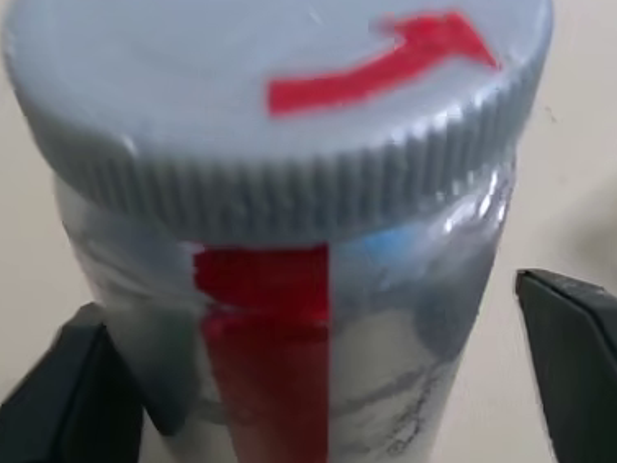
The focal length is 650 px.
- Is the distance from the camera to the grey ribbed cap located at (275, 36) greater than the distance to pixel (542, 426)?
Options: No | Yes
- No
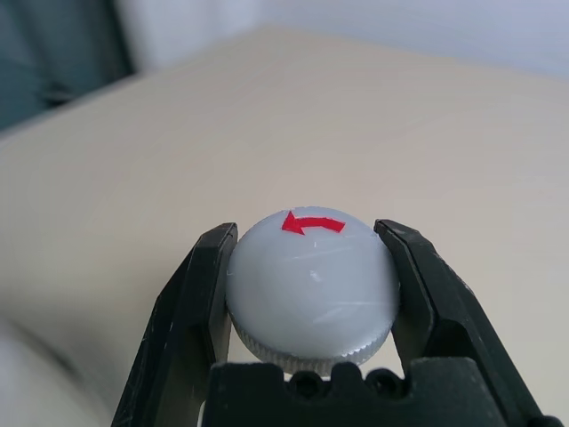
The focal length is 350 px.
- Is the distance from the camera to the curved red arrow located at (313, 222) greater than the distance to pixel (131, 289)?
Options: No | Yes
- No
